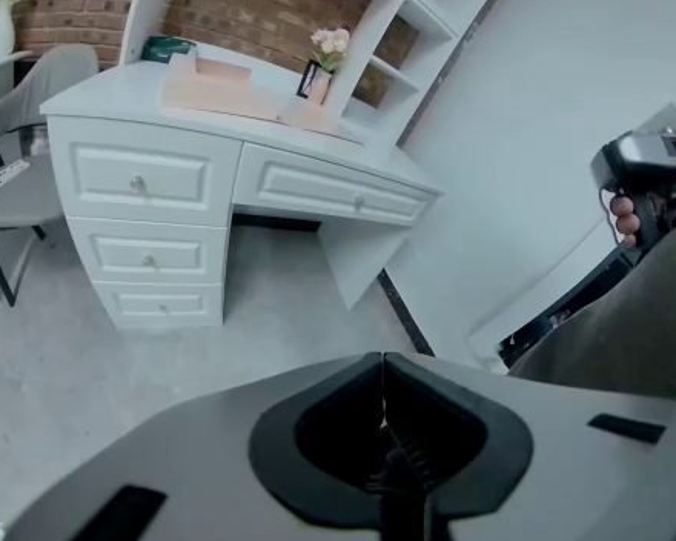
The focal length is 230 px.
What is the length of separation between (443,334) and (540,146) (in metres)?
0.96

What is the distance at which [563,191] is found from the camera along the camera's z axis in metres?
0.56

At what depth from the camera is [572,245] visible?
1.831ft

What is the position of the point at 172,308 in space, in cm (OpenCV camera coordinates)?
(-53.7, 13.1, 70.2)

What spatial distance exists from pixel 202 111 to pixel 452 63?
128.0 centimetres

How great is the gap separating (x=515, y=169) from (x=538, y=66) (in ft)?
1.63

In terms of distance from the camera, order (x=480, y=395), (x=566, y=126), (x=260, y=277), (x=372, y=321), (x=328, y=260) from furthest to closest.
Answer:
1. (x=328, y=260)
2. (x=372, y=321)
3. (x=260, y=277)
4. (x=566, y=126)
5. (x=480, y=395)

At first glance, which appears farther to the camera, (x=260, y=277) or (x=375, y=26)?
(x=260, y=277)

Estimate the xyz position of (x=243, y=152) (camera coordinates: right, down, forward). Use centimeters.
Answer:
(-18.8, -21.9, 40.7)

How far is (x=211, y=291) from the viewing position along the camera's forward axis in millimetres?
703

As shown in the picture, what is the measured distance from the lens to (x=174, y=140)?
13.45 inches

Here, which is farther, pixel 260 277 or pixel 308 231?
pixel 308 231

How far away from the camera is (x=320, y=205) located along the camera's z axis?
0.58m

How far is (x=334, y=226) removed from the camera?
132.9cm

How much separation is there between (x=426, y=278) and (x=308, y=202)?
32.64 inches

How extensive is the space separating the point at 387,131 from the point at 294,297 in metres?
0.89

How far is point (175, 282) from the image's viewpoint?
0.62 meters

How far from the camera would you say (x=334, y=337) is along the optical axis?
109.8 centimetres

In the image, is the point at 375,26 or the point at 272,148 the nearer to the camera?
the point at 272,148

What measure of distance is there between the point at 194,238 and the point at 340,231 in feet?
2.73

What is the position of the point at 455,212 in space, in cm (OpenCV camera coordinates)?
(55.1, -26.8, 97.5)

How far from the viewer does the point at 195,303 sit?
0.73m

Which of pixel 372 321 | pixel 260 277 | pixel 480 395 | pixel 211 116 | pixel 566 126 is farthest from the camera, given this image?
pixel 372 321
